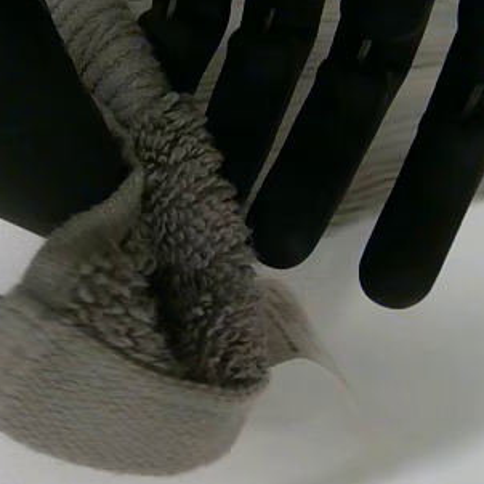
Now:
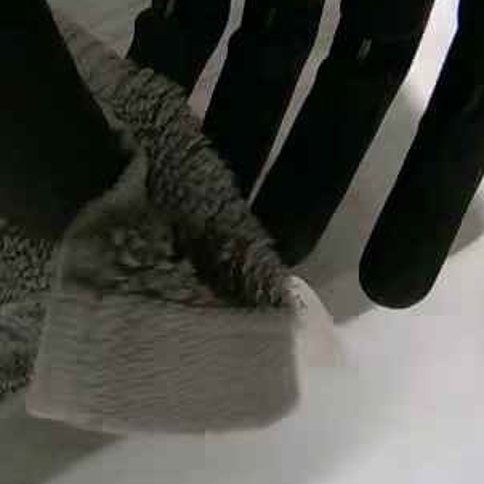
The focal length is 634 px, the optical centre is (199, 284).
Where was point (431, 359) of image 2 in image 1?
out of view
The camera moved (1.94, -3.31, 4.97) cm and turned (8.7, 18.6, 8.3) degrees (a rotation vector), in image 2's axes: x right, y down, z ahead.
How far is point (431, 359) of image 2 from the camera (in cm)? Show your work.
Match in image 1: out of view, so can't triangulate
Depth ≈ 24.0 cm
